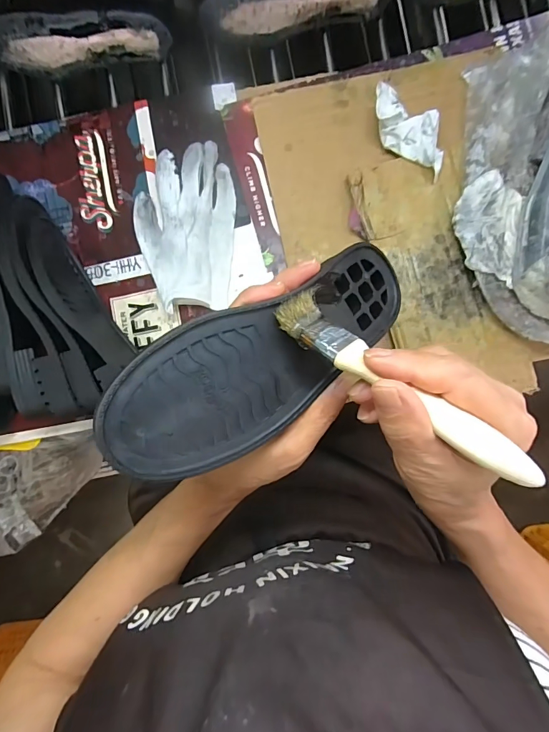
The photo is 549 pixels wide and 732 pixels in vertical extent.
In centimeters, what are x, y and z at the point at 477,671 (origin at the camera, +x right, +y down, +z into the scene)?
(9.6, 14.5, 19.0)

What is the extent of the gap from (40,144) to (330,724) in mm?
547

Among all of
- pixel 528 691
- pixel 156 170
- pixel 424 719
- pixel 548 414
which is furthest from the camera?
pixel 548 414

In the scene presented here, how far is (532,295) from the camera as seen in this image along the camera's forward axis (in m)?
0.370

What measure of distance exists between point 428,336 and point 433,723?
30.0cm

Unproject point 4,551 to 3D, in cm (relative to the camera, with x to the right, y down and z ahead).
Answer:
(-63.6, 43.7, 94.7)

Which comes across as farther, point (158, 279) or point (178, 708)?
point (158, 279)

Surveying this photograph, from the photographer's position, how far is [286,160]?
40.9cm

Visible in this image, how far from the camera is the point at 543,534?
3.601 feet

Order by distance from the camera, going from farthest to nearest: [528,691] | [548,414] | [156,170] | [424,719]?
[548,414] → [156,170] → [528,691] → [424,719]

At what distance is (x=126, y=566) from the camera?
0.930 ft

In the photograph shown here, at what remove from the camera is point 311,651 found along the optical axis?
18.2cm

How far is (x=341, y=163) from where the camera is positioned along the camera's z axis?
16.01 inches

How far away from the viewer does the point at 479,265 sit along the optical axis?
0.379 metres

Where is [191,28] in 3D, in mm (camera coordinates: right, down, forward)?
(-102, -415, 495)

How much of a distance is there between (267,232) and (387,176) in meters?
0.129

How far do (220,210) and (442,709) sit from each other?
0.411 meters

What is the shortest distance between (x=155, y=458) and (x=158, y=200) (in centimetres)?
31.2

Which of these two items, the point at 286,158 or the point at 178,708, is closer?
the point at 178,708

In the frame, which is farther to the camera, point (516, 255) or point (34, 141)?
point (34, 141)

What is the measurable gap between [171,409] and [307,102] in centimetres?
36.1

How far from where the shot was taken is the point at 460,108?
1.334 feet

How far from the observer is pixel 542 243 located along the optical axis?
35.3 centimetres
